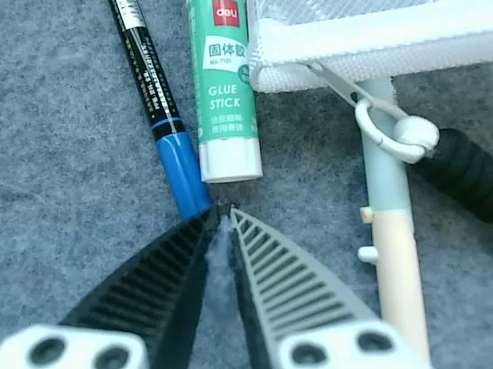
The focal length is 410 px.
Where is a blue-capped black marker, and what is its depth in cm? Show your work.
Pixel: (144, 73)
Endpoints: (135, 80), (162, 71)
Size in pixels = √((162 − 135)² + (80 − 71)²) = 28 px
True size ≈ 1.1 cm
Distance from the camera = focal length × true size ÷ size in pixels = 410 × 1.1 ÷ 28 = 16.1 cm
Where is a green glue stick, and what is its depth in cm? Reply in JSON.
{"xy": [225, 66], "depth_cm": 12.9}
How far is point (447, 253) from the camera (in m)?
0.13
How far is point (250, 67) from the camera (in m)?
0.13
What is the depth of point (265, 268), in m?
0.10
